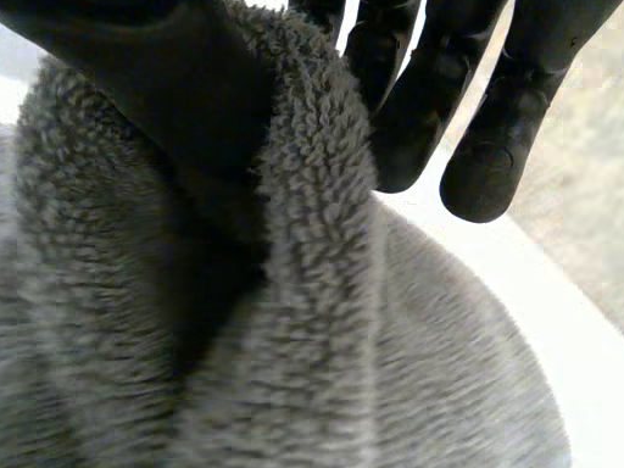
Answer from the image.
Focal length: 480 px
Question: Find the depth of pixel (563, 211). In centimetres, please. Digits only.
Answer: 68

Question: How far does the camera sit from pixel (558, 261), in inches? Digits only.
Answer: 26

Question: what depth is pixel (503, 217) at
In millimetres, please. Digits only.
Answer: 707

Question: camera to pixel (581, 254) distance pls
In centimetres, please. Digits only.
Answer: 65

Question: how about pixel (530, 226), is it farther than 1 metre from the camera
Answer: nope

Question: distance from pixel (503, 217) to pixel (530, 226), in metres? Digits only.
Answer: 0.04

